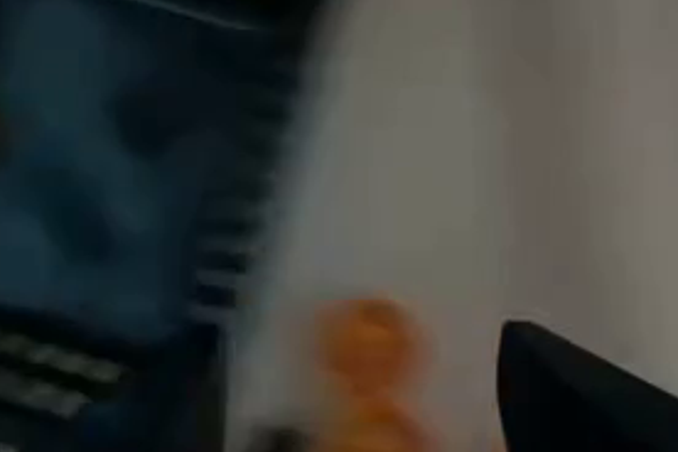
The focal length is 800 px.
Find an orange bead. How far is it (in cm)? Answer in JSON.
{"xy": [369, 330], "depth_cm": 18.0}
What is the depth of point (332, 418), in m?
0.180
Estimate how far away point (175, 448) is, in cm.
7.6
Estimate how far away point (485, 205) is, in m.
0.188
